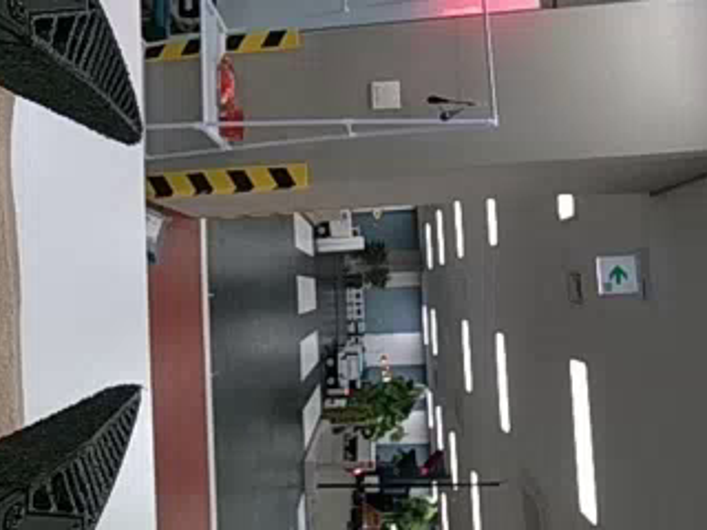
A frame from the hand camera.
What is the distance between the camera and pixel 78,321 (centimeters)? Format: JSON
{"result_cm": 41.2}
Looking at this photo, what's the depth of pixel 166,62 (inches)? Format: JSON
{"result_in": 84.5}
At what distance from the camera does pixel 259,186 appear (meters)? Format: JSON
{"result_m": 2.139}
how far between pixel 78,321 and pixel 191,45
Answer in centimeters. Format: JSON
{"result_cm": 209.2}
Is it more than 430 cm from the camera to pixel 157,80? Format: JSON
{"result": false}
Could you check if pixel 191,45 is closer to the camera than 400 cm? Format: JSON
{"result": true}
